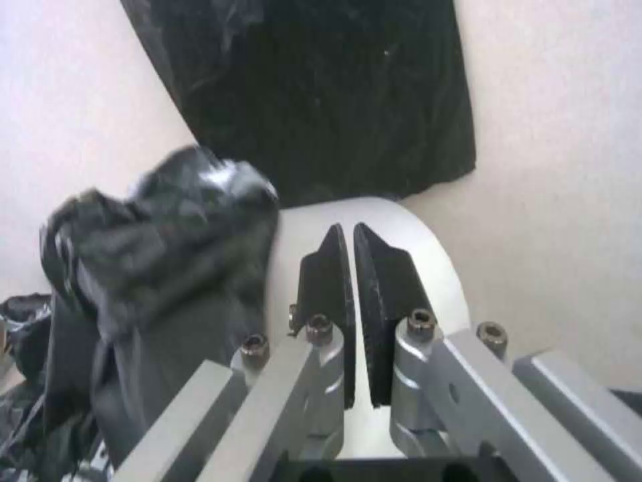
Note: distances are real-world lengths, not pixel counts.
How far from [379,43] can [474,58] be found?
3.12 inches

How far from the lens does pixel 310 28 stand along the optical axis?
0.913 ft

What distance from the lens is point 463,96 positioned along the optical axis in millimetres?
292

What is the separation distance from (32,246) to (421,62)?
3.067 feet

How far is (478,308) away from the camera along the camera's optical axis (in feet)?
1.582

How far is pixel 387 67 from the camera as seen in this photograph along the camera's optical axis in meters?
0.289

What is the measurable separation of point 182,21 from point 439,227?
1.070 ft

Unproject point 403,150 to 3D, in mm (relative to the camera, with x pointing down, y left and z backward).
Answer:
(-70, -85, -336)

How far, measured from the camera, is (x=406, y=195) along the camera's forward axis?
0.374 metres

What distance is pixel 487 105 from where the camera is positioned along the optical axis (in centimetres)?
29.1

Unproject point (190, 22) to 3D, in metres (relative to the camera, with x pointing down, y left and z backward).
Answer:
(-0.151, 0.120, -0.299)

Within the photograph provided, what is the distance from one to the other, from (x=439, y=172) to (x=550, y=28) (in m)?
0.130

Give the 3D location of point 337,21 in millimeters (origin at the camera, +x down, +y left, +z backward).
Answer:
(-138, -13, -271)

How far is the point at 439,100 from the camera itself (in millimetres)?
298

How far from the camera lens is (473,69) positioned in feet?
0.905

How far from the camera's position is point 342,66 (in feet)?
0.966

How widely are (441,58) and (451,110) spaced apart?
0.041 metres
